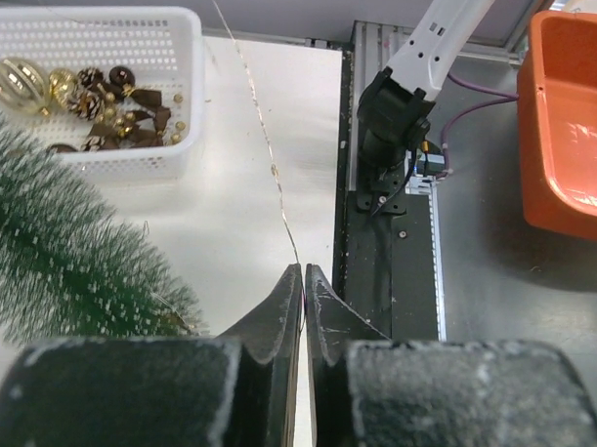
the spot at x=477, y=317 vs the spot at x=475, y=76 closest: spot at x=477, y=317
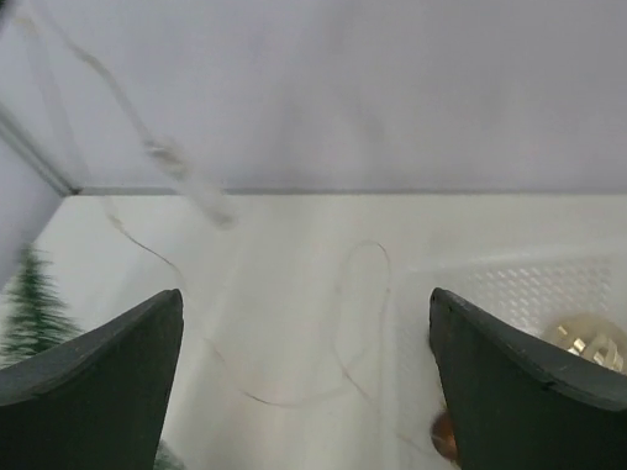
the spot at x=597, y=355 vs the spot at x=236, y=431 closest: spot at x=597, y=355
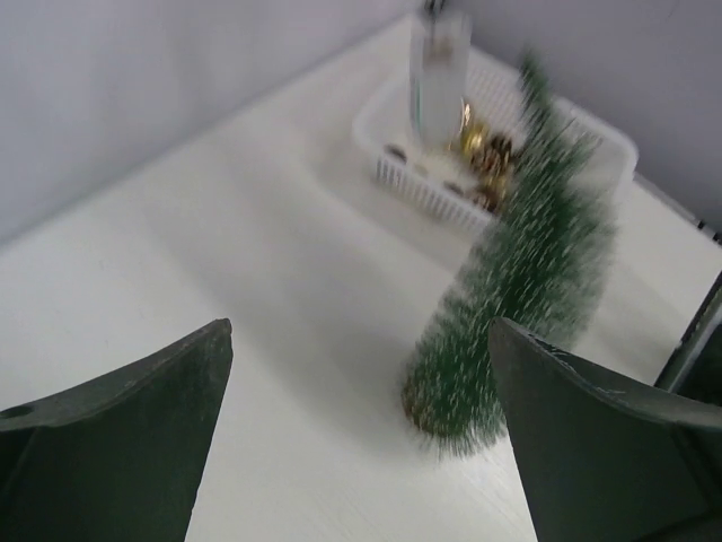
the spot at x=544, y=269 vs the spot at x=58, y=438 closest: spot at x=58, y=438
